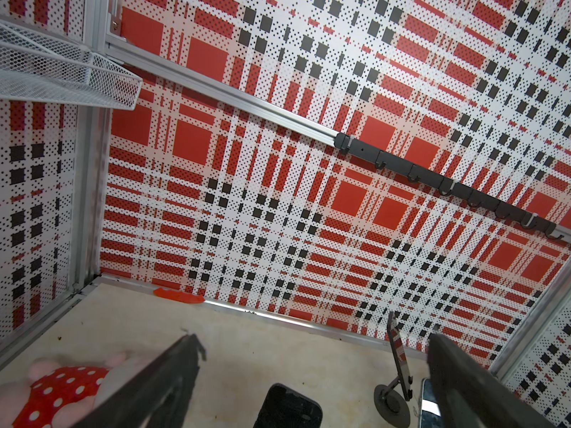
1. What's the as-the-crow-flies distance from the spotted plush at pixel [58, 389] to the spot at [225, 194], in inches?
14.5 inches
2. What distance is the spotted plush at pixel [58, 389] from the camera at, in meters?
0.339 meters
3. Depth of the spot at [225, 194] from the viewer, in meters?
0.571 meters
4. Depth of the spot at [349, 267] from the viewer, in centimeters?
64.2 centimeters
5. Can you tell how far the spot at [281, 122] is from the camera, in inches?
18.5 inches
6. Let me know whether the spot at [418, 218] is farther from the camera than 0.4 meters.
yes
